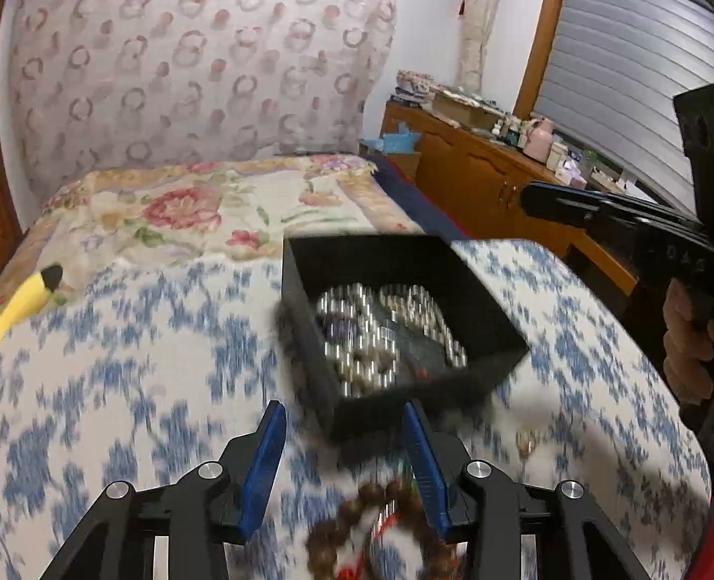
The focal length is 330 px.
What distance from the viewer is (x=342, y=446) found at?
0.168 meters

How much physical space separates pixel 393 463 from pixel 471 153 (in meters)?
1.675

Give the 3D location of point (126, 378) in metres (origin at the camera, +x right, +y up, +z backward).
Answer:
(-0.150, -0.054, -0.166)

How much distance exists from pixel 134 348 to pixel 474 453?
9.45 inches

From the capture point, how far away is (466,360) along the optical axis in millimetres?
231

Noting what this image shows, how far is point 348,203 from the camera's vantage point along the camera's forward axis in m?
1.046

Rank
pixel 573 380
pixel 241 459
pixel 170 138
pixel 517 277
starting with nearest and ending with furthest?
pixel 241 459, pixel 573 380, pixel 517 277, pixel 170 138

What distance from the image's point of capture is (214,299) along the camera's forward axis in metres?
0.235

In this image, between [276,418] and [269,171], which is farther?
[269,171]

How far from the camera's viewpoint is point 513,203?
4.450 ft

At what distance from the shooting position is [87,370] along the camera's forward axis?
161mm

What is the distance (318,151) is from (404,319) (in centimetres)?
202.6

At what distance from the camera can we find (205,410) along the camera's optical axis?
16.7 cm

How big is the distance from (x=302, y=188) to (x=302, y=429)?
1018 millimetres

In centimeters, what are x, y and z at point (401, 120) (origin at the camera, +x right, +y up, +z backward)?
(29.3, 112.3, -192.0)

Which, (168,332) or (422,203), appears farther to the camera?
(422,203)

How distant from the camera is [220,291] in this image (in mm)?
242

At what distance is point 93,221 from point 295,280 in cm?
94.2

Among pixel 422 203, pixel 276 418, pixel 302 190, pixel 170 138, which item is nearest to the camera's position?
pixel 276 418

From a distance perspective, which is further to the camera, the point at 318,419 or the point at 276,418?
the point at 318,419

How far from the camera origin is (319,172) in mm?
1202

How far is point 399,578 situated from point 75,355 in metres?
0.256

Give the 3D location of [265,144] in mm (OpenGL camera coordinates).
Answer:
(-559, 925, -1839)
